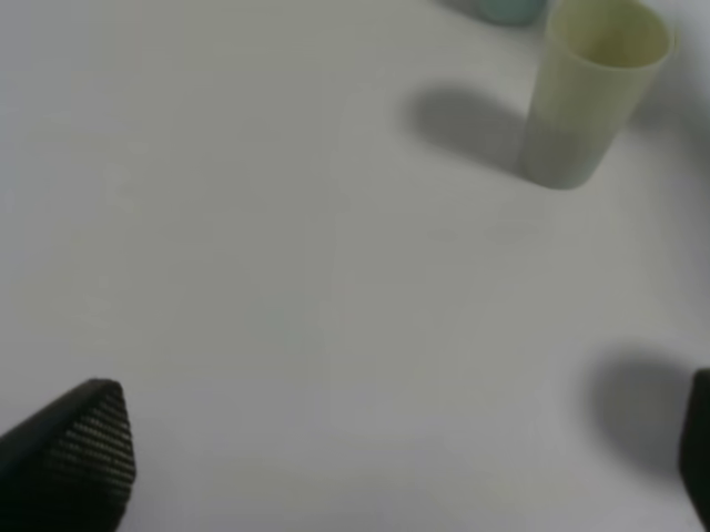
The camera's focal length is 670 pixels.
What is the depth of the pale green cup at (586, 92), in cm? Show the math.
Physical size: about 5.2 cm
Opposite edges: (536, 82), (639, 103)
Size in the image = sqrt((639 - 536)^2 + (103 - 82)^2) = 105 px
Depth = focal length * physical size / size in the image = 670 * 5.2 / 105 = 33.2 cm
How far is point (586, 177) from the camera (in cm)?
40.1
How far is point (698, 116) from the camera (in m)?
0.452
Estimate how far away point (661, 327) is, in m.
0.341
